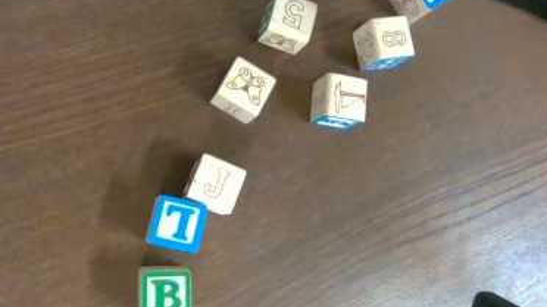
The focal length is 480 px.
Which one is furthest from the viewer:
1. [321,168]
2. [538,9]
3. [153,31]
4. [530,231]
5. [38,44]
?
[530,231]

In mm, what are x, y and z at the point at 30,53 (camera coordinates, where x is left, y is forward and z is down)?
(162, 304, -66)

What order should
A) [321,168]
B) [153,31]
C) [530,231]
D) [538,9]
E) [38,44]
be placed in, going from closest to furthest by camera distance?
1. [538,9]
2. [38,44]
3. [153,31]
4. [321,168]
5. [530,231]

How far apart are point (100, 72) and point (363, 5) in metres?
0.212

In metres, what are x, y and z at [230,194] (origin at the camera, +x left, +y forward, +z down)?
(0.028, 0.301, 0.026)

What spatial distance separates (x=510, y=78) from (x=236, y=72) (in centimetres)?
25.2

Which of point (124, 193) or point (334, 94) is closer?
point (124, 193)

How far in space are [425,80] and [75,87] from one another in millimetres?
269

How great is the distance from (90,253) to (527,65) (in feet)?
1.273

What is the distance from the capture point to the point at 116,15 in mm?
325

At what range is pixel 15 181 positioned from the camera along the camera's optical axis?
0.952 feet

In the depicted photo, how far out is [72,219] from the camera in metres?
0.298

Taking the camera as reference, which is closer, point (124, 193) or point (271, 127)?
point (124, 193)

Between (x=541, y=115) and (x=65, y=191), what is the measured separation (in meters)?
0.390

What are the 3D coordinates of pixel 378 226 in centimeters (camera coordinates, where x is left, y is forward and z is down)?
(-7.7, 36.4, 5.5)

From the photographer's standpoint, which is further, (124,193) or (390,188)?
(390,188)

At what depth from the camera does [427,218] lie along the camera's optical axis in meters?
0.377

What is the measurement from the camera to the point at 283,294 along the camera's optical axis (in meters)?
0.334

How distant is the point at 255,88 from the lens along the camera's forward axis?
1.035 ft

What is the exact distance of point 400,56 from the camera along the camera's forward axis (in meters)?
0.354

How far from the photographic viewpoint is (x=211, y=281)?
32.0 centimetres

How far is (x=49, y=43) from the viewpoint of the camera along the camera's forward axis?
1.012ft

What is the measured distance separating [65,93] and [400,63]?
0.808 feet
